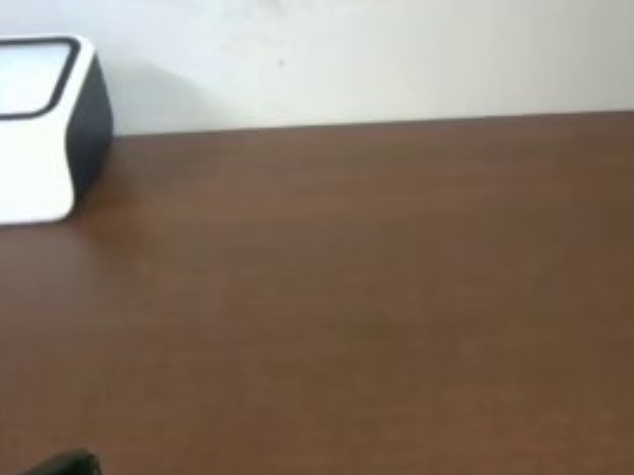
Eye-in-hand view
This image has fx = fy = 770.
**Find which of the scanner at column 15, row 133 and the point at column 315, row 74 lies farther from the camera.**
The point at column 315, row 74.

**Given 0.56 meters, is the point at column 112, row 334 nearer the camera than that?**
Yes.

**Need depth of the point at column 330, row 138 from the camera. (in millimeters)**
Around 618 millimeters.

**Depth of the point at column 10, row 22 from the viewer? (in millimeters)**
Around 621 millimeters.

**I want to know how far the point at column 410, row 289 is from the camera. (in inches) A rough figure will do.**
Around 17 inches.

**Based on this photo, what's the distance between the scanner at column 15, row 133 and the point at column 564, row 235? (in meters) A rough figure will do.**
Around 0.34 meters.

